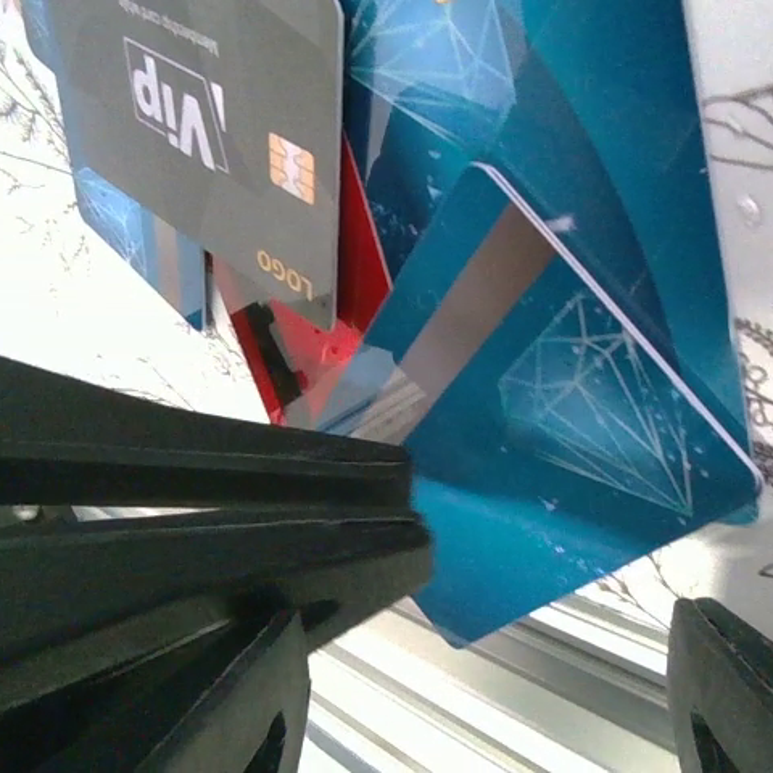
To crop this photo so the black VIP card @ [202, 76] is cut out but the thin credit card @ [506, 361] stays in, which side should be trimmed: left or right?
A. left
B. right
A.
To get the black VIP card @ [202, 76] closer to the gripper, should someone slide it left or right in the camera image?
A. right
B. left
A.
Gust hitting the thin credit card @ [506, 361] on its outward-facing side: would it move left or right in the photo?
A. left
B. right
A.
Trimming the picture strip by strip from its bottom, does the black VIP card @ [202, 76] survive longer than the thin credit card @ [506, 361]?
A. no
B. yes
B.
